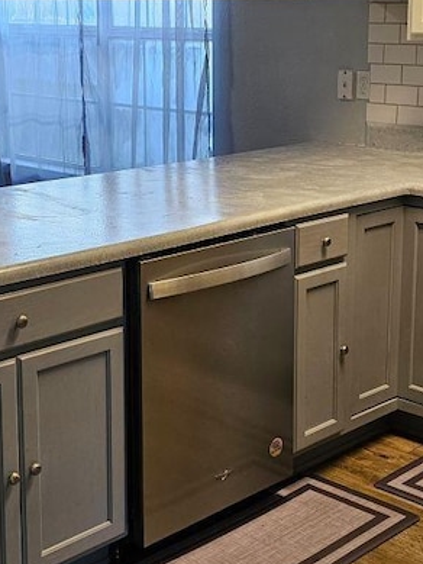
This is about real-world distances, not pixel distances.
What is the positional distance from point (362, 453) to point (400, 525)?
19.3 inches

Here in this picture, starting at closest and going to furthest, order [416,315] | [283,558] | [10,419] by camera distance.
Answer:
[10,419] < [283,558] < [416,315]

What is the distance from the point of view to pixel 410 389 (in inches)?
132

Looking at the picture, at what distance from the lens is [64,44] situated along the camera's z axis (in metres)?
5.85

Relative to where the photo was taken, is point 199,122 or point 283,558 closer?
point 283,558

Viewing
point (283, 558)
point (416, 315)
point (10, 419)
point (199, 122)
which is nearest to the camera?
point (10, 419)

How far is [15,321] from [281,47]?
2328 millimetres

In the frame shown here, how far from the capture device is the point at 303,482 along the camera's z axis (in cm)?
314

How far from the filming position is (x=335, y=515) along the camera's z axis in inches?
115

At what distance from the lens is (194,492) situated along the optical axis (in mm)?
2706

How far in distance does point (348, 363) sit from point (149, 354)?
2.93ft

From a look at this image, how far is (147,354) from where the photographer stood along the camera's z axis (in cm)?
249

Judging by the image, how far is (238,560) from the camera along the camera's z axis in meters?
2.70

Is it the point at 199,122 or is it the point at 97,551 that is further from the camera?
the point at 199,122

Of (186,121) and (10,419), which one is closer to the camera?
(10,419)

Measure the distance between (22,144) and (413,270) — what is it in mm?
3696

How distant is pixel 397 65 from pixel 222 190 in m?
1.15

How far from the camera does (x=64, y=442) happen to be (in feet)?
7.81

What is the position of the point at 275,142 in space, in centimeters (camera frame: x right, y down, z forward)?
(27, -59, 429)

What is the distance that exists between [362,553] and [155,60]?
10.2 feet

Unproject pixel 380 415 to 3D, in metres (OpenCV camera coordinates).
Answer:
(0.55, 0.43, 3.34)

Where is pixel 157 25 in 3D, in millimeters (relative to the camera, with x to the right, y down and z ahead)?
(-276, -1302, 5091)

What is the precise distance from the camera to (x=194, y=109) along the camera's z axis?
4920mm
